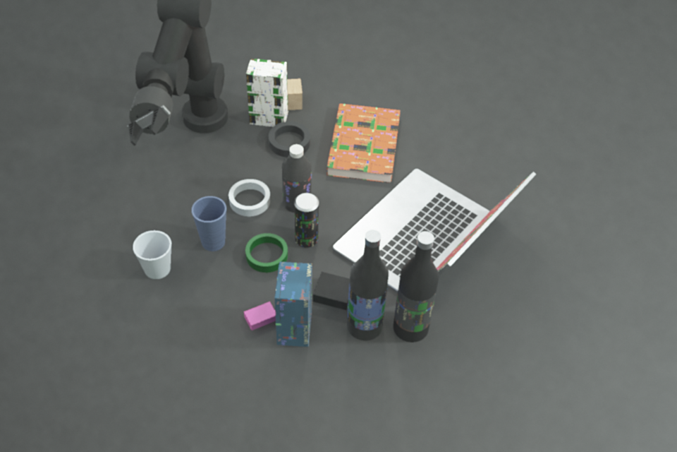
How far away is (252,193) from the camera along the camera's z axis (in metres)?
2.054

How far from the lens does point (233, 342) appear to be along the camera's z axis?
5.865ft

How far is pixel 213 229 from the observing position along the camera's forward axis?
6.129ft

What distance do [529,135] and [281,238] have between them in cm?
72.5

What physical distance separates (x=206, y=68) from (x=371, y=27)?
24.74 inches

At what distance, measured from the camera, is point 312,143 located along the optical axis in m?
2.170

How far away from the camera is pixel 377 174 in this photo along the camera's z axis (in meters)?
2.074

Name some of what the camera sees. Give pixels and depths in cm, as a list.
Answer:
- block (260,316): 180.7 cm

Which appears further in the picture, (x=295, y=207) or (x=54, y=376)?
(x=295, y=207)

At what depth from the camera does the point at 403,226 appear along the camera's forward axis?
198.6 cm

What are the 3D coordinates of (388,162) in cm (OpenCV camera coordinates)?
(12.1, -15.4, 209.3)

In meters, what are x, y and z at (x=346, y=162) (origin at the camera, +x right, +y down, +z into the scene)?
(0.020, -0.154, 2.089)

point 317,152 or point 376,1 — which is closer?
point 317,152

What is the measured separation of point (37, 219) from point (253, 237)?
509mm

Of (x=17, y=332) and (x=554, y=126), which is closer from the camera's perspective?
(x=17, y=332)

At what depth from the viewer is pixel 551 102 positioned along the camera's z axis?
2294 mm

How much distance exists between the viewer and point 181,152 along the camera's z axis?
213.5 centimetres

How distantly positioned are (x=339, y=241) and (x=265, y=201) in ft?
0.670
